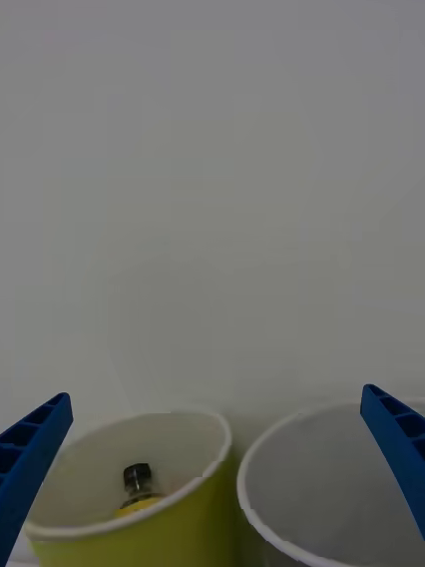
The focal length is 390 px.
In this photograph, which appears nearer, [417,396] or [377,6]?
[377,6]

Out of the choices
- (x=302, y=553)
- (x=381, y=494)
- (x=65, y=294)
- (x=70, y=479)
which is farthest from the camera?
(x=65, y=294)

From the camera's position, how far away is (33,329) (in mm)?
479

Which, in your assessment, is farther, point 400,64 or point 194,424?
point 194,424

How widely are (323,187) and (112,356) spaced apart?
29.3 centimetres

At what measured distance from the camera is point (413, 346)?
0.349 meters

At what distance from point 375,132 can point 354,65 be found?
0.059m

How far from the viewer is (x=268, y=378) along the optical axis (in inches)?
15.70

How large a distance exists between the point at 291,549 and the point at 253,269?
0.231 meters

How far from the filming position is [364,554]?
1.099ft

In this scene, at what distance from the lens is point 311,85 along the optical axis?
338mm

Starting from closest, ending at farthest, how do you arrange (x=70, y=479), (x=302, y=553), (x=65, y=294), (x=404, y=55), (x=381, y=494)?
1. (x=302, y=553)
2. (x=404, y=55)
3. (x=381, y=494)
4. (x=70, y=479)
5. (x=65, y=294)

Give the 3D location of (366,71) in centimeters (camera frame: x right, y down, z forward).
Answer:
(12.8, -17.6, 32.2)

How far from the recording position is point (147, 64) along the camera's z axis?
382 millimetres

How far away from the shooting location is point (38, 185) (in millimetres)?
441

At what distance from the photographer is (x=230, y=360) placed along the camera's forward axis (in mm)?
407

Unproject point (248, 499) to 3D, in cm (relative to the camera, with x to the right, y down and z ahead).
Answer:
(2.5, 15.1, 26.9)

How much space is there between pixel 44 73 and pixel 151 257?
0.229m

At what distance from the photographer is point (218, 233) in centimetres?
38.3

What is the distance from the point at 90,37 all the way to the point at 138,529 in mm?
449

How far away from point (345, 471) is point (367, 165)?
0.902 feet

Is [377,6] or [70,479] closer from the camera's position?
[377,6]

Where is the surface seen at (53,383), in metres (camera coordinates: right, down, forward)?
(-0.198, 0.125, 0.486)
